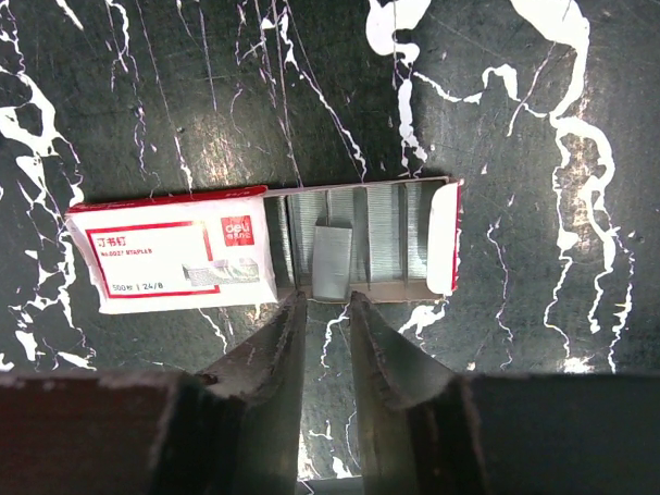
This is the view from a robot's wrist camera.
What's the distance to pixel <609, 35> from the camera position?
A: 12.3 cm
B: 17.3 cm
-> A
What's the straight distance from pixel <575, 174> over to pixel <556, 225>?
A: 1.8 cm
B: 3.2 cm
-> A
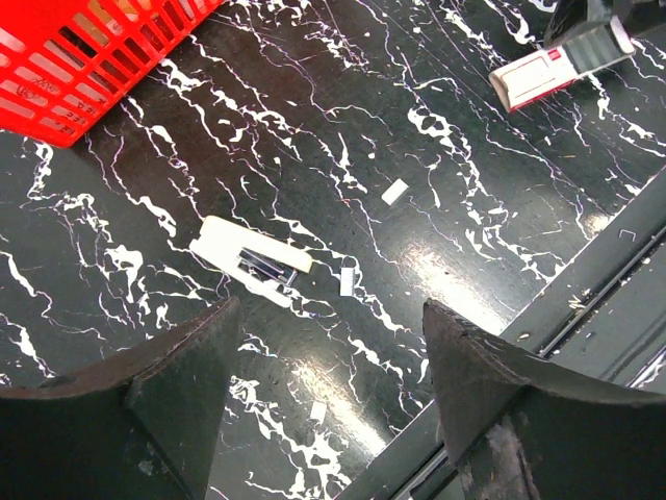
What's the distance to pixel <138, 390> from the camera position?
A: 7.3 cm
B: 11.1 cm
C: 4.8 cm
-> A
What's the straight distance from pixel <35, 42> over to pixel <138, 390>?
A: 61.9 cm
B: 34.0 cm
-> B
